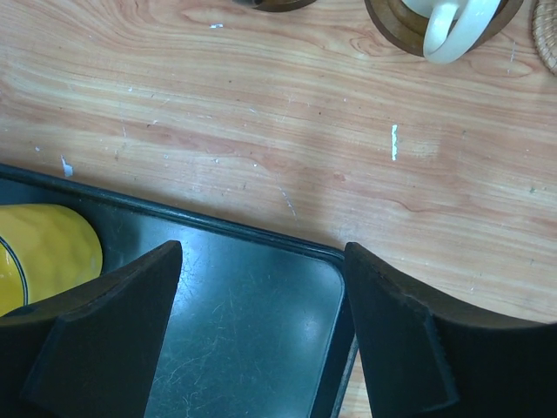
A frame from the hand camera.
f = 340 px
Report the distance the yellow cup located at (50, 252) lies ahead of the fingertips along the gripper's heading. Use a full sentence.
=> The yellow cup located at (50, 252) lies ahead of the gripper tips, along the gripper axis, by 0.03 metres.
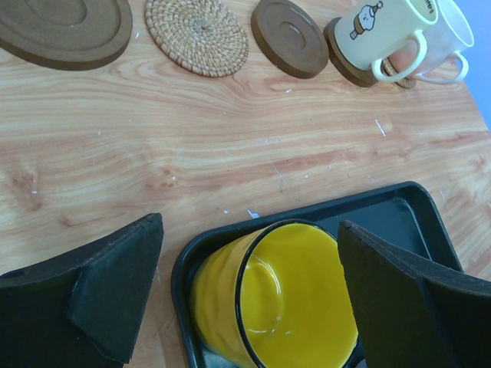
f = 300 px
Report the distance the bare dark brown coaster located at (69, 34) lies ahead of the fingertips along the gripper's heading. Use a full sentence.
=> The bare dark brown coaster located at (69, 34) lies ahead of the gripper tips, along the gripper axis, by 0.15 metres.
